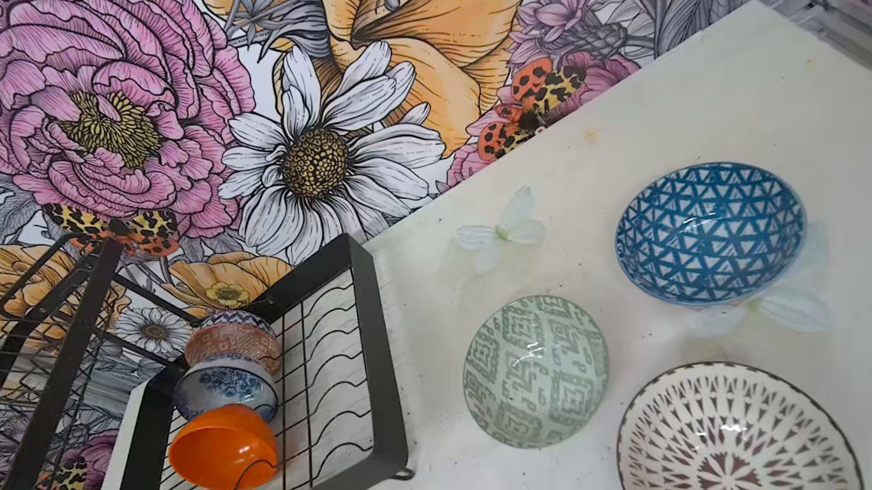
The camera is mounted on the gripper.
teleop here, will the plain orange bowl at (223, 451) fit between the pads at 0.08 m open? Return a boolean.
false
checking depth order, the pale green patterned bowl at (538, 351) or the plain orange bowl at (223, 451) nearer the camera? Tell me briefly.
Closer: the pale green patterned bowl
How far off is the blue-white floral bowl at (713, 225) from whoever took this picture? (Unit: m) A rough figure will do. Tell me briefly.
It's roughly 0.36 m from the lens.
